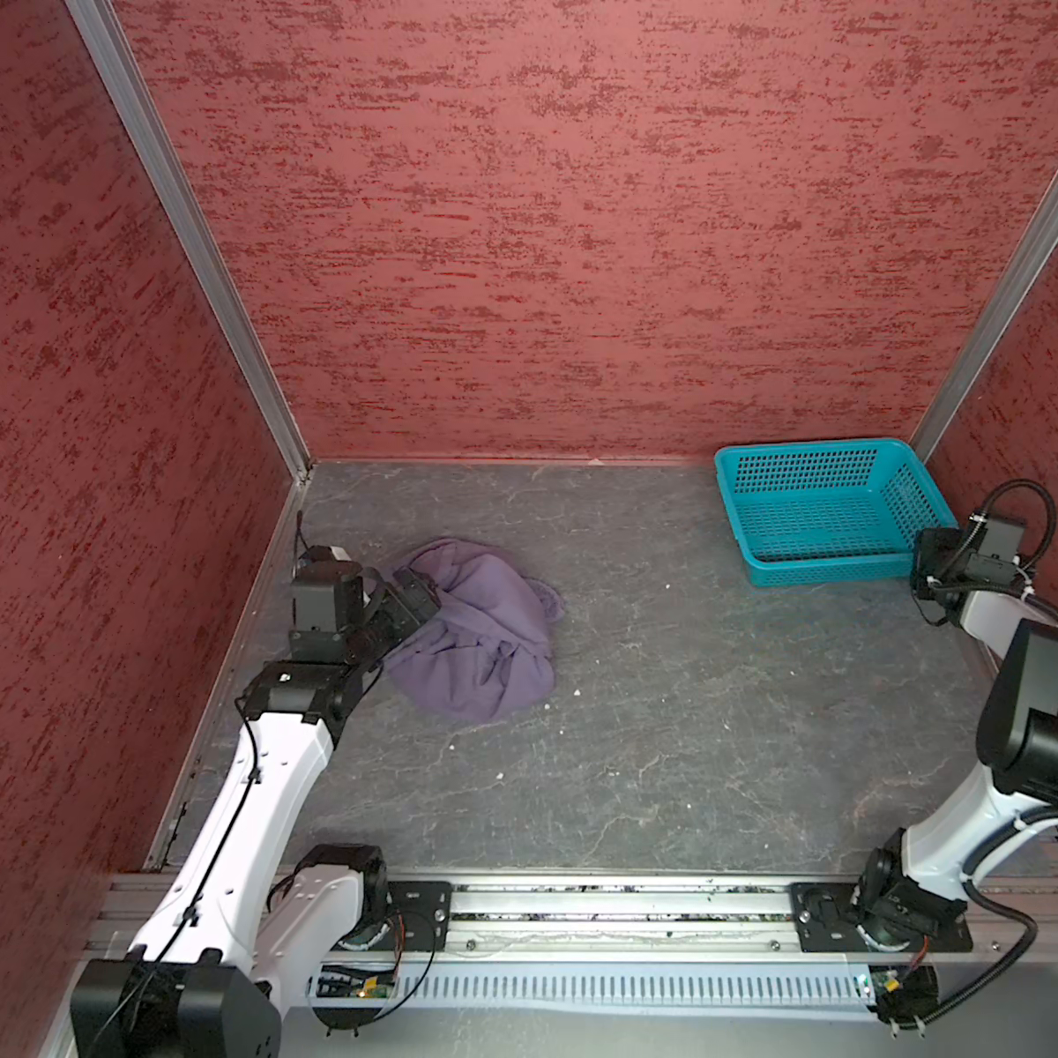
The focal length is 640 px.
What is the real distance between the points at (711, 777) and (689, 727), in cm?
7.4
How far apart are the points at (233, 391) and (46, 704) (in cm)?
56.1
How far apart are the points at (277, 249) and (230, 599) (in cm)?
55.1
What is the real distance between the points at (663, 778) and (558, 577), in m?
0.362
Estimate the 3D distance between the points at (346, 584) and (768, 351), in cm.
79.1
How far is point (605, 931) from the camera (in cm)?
75.0
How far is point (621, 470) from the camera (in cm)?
123.6
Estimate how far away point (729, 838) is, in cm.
81.8
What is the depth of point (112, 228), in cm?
77.0
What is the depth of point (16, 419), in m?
0.637
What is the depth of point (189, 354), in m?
0.920
